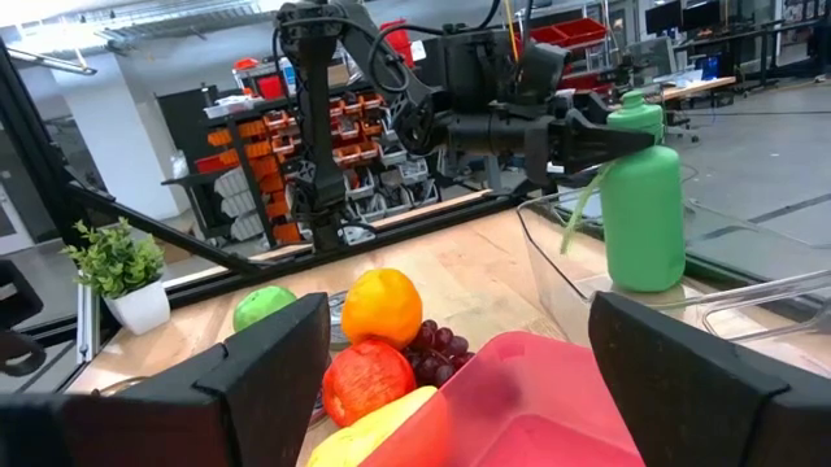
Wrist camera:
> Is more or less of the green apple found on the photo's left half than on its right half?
More.
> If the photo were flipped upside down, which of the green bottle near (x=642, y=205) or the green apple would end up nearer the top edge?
The green apple.
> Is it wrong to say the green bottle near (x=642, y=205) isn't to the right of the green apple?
Yes.
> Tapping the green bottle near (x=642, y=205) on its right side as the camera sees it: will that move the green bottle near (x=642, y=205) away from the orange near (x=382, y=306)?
No.
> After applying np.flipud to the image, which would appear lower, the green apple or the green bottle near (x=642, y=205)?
The green bottle.
